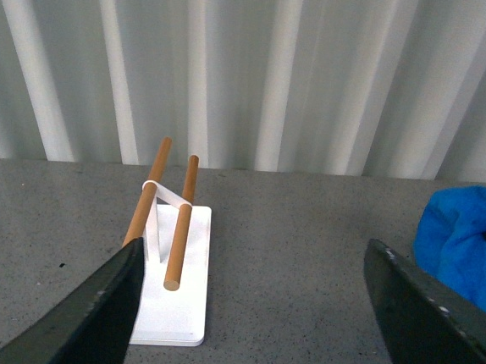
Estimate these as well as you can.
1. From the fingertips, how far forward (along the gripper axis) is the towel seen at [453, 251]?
191 mm
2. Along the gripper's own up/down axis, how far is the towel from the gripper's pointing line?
172 mm down
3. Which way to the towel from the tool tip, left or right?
right
